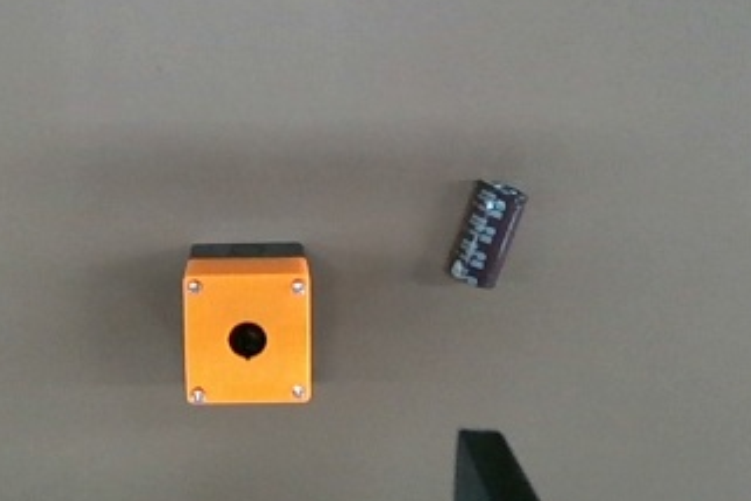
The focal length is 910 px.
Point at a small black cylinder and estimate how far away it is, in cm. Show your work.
Location: (490, 232)
Edges: (470, 283), (503, 183)
Apparent span = √((503 - 470)² + (283 - 183)²) = 105 px
Actual span ≈ 6.4 cm
Depth = focal length · actual span / apparent span = 910 · 6.4 / 105 = 55.5 cm
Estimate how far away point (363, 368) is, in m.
0.58
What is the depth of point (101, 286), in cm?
57.0
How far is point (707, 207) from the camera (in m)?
0.56
